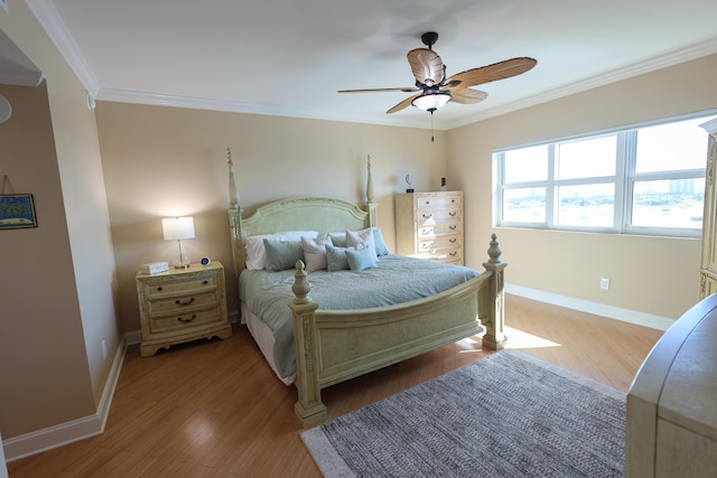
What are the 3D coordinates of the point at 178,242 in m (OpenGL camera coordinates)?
(-1.87, -0.03, -3.48)

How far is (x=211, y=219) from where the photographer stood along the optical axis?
366 cm

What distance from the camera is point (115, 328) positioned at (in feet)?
9.81

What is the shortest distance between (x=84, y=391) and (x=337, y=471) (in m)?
1.59

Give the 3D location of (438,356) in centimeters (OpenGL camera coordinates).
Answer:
(69, -101, -287)

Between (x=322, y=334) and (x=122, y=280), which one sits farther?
(x=122, y=280)

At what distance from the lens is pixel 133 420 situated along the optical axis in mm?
2148

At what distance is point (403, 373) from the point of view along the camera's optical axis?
261 centimetres

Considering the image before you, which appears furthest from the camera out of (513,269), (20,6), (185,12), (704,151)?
(513,269)

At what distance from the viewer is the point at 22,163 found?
1.78 metres

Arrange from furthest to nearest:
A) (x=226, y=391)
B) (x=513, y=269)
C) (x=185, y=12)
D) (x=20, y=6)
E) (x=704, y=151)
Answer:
(x=513, y=269)
(x=704, y=151)
(x=226, y=391)
(x=185, y=12)
(x=20, y=6)

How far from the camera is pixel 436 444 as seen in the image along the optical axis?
1.84 metres

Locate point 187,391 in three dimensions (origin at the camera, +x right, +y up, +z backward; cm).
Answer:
(-126, -113, -247)

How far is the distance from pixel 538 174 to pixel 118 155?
4.70m

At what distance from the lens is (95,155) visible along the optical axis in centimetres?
293

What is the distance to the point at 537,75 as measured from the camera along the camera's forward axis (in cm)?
323

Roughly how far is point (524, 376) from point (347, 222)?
104 inches

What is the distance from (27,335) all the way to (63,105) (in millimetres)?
1393

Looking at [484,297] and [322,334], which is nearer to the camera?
[322,334]

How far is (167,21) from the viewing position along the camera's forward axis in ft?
6.65

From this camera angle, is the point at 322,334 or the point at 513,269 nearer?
the point at 322,334

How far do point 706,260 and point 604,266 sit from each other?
4.35ft

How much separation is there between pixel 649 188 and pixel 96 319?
4.89 m
